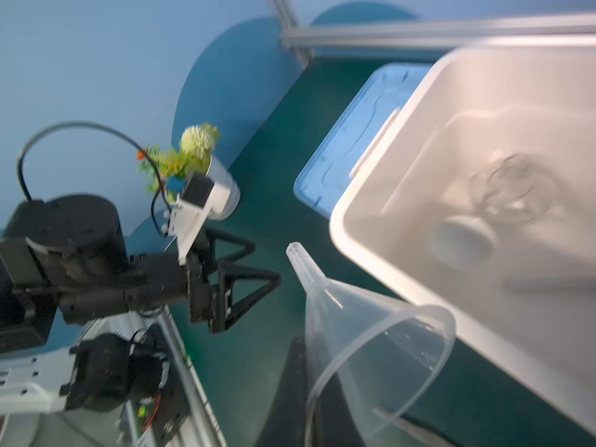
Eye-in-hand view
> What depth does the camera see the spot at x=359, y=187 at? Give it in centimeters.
about 23.2 cm
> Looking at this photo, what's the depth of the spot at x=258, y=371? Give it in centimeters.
about 39.8 cm
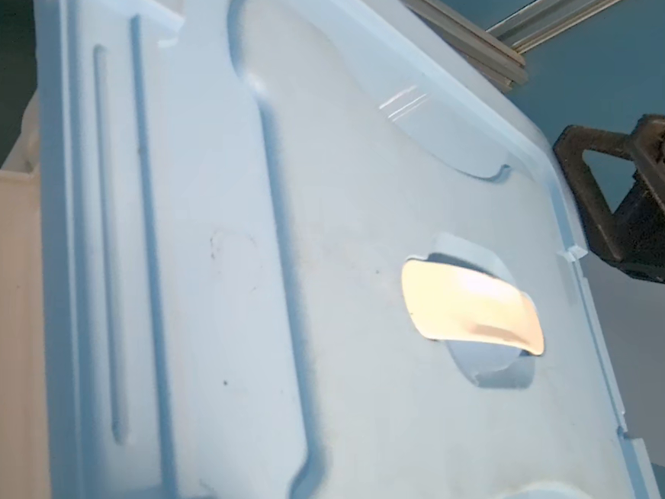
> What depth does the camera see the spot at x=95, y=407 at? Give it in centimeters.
about 7.2 cm
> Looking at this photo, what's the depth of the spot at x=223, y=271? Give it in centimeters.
about 10.6 cm
